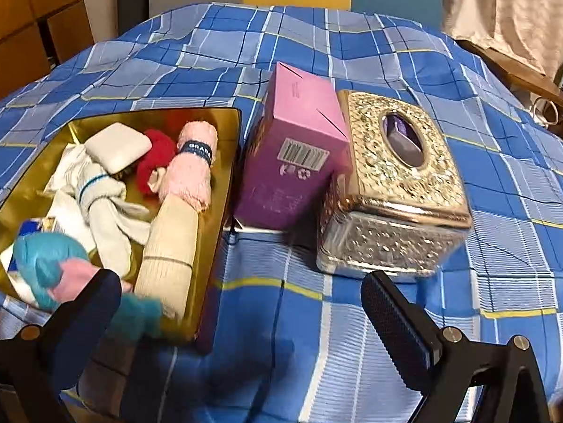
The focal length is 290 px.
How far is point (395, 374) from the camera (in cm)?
16.8
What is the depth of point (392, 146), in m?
0.213
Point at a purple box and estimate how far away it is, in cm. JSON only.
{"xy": [296, 148], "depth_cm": 20.3}
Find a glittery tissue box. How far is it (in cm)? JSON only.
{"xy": [395, 214], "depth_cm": 17.6}
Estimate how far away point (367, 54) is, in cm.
62.8
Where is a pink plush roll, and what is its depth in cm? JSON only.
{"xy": [186, 180], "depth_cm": 28.1}
